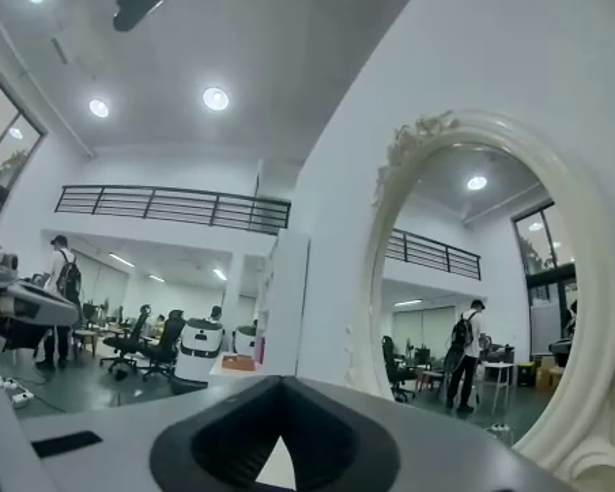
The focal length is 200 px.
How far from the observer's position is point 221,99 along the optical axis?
356.9 cm

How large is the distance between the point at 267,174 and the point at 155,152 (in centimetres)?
288.9

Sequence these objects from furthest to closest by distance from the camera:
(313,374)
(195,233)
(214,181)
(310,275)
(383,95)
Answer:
(214,181)
(195,233)
(310,275)
(313,374)
(383,95)

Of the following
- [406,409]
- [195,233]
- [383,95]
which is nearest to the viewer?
[406,409]

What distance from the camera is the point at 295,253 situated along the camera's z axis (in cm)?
160.8

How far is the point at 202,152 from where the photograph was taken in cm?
456.5

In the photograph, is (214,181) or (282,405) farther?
(214,181)

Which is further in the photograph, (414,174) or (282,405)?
(414,174)

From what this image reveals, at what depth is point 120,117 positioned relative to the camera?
11.281ft

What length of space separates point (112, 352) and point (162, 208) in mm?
2975

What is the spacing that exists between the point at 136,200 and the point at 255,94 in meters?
3.292

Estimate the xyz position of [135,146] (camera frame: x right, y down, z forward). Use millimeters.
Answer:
(-4321, -2764, 4153)

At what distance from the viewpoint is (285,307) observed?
1438 mm

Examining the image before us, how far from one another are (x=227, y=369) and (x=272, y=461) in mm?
1142

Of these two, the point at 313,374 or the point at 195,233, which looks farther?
the point at 195,233

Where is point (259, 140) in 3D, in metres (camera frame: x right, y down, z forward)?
(-1.073, -2.480, 4.569)

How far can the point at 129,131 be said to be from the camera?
12.436 ft

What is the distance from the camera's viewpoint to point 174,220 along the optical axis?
11.745ft

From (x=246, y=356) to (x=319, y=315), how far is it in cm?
98.0

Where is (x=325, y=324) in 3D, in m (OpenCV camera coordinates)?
(0.092, 0.369, 0.938)

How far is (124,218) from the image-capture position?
3.349 m

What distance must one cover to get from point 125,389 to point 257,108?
213.07 inches

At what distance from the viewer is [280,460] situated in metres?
0.392
